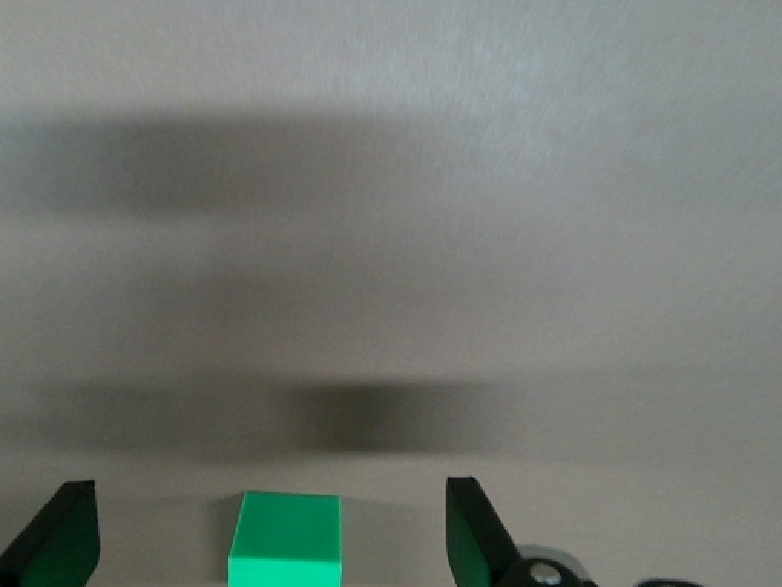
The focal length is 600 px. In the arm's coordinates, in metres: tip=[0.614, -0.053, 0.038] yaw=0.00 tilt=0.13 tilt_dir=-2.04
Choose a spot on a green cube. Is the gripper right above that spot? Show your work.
Green cube: pixel (289, 546)
Going straight down, the gripper lands at: (285, 424)
Error right in the picture ≈ 0.003 m
Error up in the picture ≈ -0.030 m
Picture right, in the arm's axes = (cos(yaw), sin(yaw)) = (cos(0.00), sin(0.00)) = (1.000, 0.000)
Picture up, in the arm's axes = (-sin(yaw), cos(yaw)) = (0.000, 1.000)
Move = error right * picture right + error up * picture up = 0.003 * (1.000, 0.000) + (-0.030) * (0.000, 1.000) = (0.003, -0.030) m
New position = tip + move = (0.614, -0.053) + (0.003, -0.030) = (0.617, -0.083) m
Distance to move = sqrt(0.003^2 + (-0.030)^2) = 0.030 m
Lined up (within 0.02 m)? 0.030 >= 0.02, so no
